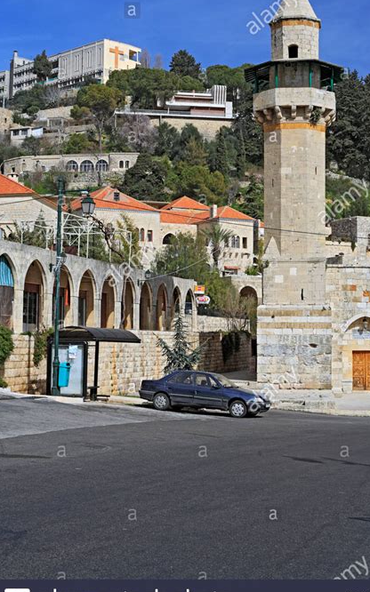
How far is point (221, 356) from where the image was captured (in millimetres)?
46375

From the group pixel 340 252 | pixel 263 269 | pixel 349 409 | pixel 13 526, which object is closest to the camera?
pixel 13 526

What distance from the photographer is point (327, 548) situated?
22.7 ft

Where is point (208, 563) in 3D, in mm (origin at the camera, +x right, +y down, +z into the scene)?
(184, 2085, 6327)

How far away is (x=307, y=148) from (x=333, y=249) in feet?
142

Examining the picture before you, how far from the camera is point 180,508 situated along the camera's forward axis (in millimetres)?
8516

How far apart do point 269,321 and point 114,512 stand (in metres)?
24.5

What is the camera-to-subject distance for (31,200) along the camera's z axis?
53087mm

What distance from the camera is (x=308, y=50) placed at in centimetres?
3298

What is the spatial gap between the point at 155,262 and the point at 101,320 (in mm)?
29811

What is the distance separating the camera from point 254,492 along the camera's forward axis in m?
9.68

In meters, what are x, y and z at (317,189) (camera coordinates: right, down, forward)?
(5.41, -4.32, 32.74)

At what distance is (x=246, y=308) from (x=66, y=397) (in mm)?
36376

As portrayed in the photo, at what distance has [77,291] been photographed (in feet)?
105

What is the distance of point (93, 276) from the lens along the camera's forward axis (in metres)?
33.9

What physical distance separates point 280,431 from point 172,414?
4598mm

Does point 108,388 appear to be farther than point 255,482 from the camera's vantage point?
Yes

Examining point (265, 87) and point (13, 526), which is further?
point (265, 87)

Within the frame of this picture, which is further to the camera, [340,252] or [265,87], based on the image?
[340,252]

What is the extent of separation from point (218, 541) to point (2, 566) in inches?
74.4

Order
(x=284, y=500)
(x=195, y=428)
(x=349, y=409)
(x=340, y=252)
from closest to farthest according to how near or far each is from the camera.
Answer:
1. (x=284, y=500)
2. (x=195, y=428)
3. (x=349, y=409)
4. (x=340, y=252)

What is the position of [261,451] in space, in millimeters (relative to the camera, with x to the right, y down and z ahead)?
(1335, 2692, 14032)

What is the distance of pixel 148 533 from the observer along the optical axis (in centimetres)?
729
